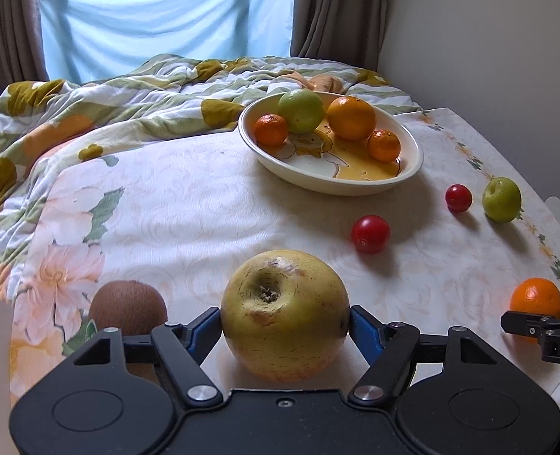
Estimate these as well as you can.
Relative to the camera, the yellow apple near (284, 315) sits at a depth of 11 cm.
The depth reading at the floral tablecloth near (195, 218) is 22 cm.
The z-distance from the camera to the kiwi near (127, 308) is 13 cm.
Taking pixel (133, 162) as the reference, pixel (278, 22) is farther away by 91 cm.
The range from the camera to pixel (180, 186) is 25 cm.
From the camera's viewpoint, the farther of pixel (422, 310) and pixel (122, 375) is pixel (422, 310).
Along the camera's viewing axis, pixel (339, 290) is 12 cm out.
